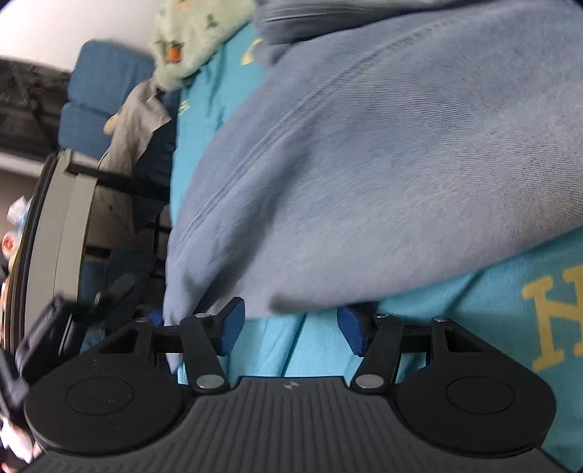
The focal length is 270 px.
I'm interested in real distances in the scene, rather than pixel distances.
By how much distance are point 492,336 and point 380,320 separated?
59 mm

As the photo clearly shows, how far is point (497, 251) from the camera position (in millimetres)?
93

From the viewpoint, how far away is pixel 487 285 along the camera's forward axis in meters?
0.099

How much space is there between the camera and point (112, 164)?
0.848 metres

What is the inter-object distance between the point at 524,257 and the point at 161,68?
2.417ft

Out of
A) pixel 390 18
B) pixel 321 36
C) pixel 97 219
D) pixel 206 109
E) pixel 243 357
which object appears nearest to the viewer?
pixel 390 18

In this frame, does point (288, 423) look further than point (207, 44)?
No

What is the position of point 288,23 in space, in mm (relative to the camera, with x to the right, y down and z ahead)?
(-3, -163, 161)

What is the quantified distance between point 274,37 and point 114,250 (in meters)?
1.286

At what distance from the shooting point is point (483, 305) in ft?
0.323

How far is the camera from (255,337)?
21.2 cm

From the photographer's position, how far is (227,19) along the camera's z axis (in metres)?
0.402

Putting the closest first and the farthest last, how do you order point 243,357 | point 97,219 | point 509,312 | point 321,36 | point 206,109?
point 509,312 < point 321,36 < point 243,357 < point 206,109 < point 97,219

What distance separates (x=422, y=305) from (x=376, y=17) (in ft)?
0.633

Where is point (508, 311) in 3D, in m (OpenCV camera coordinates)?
(0.096, 0.033, 0.089)

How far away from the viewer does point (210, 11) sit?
0.403 m

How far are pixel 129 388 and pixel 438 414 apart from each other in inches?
2.68

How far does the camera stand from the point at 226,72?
42.0cm

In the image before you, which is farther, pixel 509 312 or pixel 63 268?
pixel 63 268

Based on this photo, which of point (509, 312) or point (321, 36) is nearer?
point (509, 312)

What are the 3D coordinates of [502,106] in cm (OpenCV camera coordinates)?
(10.4, -6.5, 9.3)

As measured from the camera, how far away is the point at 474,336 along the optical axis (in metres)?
0.069

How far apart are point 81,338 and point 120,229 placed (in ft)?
3.806
